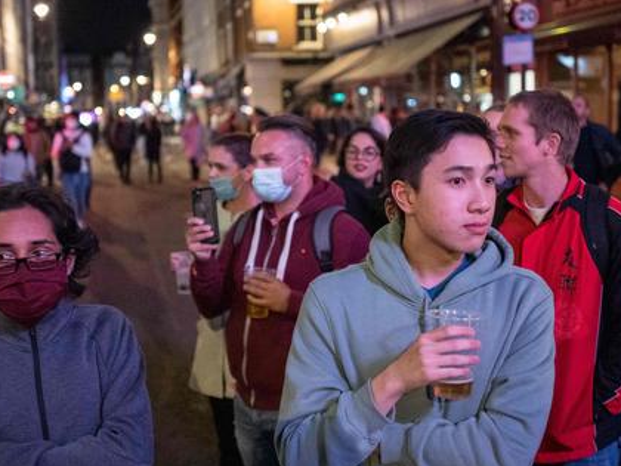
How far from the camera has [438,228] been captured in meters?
2.52

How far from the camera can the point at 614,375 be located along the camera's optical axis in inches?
141

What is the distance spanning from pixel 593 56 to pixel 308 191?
47.5 feet

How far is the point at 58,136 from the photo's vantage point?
19660 mm

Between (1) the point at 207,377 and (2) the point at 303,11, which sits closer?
(1) the point at 207,377

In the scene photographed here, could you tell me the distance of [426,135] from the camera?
2541 mm

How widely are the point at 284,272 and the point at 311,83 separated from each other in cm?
2900

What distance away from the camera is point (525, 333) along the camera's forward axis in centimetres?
250

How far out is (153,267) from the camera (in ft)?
47.1

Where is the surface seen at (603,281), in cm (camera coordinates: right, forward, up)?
(105, 365, -18)

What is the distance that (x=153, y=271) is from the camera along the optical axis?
13989 mm

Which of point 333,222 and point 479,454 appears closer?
point 479,454

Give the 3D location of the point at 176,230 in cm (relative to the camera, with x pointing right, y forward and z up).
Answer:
(-242, 1847, 5)

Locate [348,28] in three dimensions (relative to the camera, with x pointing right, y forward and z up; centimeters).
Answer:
(131, 3542, 708)

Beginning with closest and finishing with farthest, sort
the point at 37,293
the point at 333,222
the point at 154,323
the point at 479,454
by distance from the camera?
the point at 479,454, the point at 37,293, the point at 333,222, the point at 154,323

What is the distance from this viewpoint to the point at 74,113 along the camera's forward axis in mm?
20353

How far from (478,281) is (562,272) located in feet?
4.04

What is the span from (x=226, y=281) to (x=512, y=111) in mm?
1468

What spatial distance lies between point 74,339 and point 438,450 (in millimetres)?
1092

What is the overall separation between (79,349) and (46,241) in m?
0.33

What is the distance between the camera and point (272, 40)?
48.0 meters

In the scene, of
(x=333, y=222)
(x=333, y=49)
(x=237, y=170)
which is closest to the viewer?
(x=333, y=222)
